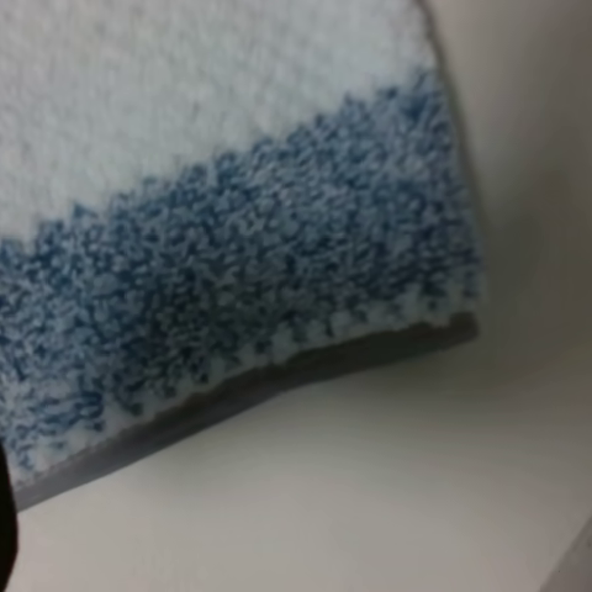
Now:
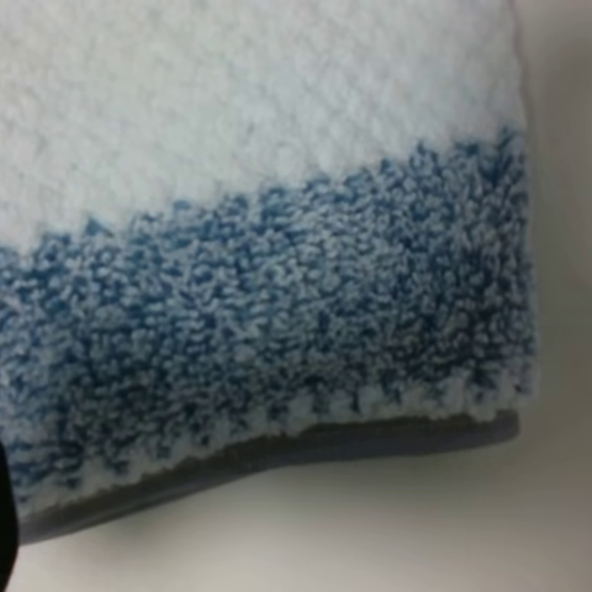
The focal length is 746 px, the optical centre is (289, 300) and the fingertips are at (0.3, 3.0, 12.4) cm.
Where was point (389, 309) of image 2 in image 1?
[345, 243]
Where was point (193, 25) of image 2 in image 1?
[133, 30]
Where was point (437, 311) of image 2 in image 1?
[385, 238]
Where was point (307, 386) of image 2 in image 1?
[285, 320]
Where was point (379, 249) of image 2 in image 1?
[328, 193]
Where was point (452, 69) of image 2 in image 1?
[360, 28]
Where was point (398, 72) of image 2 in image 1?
[316, 38]
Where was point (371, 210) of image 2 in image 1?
[314, 160]
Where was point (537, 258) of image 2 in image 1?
[469, 178]
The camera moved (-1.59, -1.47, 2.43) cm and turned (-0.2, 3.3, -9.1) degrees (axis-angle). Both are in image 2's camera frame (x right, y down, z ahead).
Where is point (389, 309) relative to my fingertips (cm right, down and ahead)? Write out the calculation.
In image 1: (345, 243)
Lens distortion: small
Without the rotation = (345, 243) rotated by (0.2, -3.3, 9.1) degrees = (311, 247)
Shift in x = 311 − 389 = -78 px
Pixels from centre = 311 − 289 = 22 px
Depth = (focal length × move right − pixels from centre × move ahead) / shift = (746 × (-1.59) − 22 × 2.43) / (-78) = (-1186.14 − 53.46) / (-78) = -1239.6 / (-78) = 15.9 cm
Right of the camera = (x − centre x) × depth / focal length = (389 − 289) × 15.9 / 746 = 2.1 cm
Down from the camera = (y − centre y) × depth / focal length = (309 − 300) × 15.9 / 746 = 0.2 cm
From the fingertips = (right, down, depth) − fingertips = (2.1, 0.2, 15.9) − (0.3, 3.0, 12.4) = (1.8, -2.8, 3.5) cm
Between the fingers? no
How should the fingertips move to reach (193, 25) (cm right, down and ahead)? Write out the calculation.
In image 1: (133, 30)
Lens distortion: small
Without the rotation = (133, 30) rotated by (0.2, -3.3, 9.1) degrees = (133, -1)
Shift in x = 133 − 193 = -60 px
Pixels from centre = 133 − 289 = -156 px
Depth = (focal length × move right − pixels from centre × move ahead) / shift = (746 × (-1.59) − (-156) × 2.43) / (-60) = (-1186.14 − (-379.08)) / (-60) = -807.06 / (-60) = 13.5 cm
Right of the camera = (x − centre x) × depth / focal length = (193 − 289) × 13.5 / 746 = -1.7 cm
Down from the camera = (y − centre y) × depth / focal length = (25 − 300) × 13.5 / 746 = -5.0 cm
From the fingertips = (right, down, depth) − fingertips = (-1.7, -5.0, 13.5) − (0.3, 3.0, 12.4) = (-2.0, -8.0, 1.1) cm
Between the fingers? no
